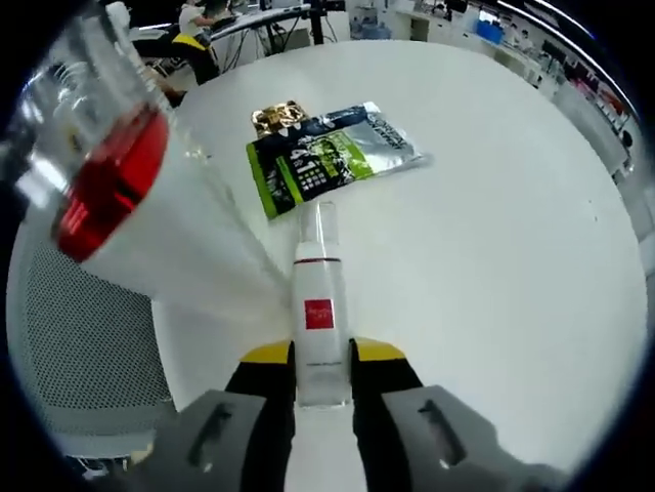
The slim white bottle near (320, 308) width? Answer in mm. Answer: 28 mm wide.
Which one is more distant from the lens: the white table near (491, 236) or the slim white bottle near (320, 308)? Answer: That would be the white table.
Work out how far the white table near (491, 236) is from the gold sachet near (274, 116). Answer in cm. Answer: Close to 26.6 cm.
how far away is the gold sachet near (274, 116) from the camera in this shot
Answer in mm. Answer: It's 228 mm away.
